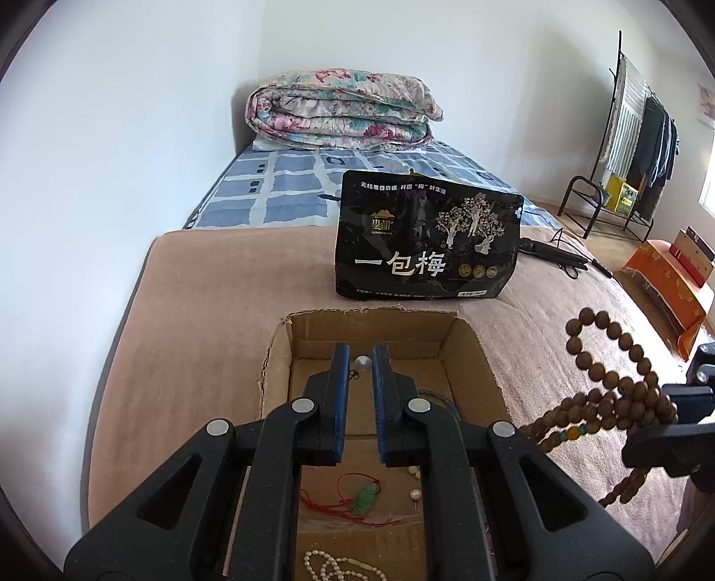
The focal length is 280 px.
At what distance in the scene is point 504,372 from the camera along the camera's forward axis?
0.879 feet

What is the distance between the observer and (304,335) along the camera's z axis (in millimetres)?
242

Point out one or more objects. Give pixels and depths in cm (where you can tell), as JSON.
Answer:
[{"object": "pearl necklace", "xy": [331, 563]}, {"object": "red-corded green pendant", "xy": [364, 496], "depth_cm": 16.3}, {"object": "box", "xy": [469, 353], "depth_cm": 22.7}, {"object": "black pouch", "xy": [425, 236], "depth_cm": 30.7}, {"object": "bed", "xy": [201, 312], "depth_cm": 28.8}, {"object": "folded quilt", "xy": [344, 107], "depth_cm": 84.4}]

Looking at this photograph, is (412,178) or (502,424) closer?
(502,424)

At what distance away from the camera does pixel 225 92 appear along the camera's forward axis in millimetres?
620

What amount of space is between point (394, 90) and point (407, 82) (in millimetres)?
75

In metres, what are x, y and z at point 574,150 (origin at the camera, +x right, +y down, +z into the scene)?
(1.745, -1.061, 1.513)

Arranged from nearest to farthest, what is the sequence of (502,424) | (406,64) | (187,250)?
(502,424) → (187,250) → (406,64)

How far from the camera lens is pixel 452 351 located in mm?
252

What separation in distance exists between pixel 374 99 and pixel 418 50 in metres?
0.688

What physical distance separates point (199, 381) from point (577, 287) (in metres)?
0.616

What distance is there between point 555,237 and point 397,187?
523 millimetres

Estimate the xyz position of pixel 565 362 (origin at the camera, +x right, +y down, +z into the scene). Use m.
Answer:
(0.273, 0.106, 0.277)

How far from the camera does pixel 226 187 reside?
626 mm

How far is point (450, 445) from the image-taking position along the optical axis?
2.35 inches

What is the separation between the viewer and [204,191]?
23.27 inches

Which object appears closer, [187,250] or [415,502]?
[415,502]

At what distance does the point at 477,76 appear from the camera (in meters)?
1.176
